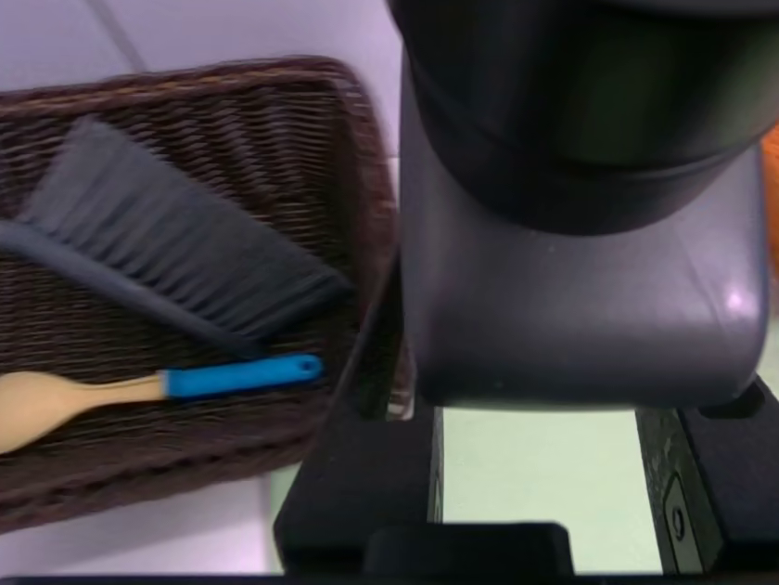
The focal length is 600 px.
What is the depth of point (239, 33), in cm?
28.6
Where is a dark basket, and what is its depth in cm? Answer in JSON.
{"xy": [261, 126], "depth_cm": 32.5}
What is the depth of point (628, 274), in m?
0.069
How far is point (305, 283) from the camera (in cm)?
31.1
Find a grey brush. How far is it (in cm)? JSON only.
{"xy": [121, 226], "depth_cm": 28.8}
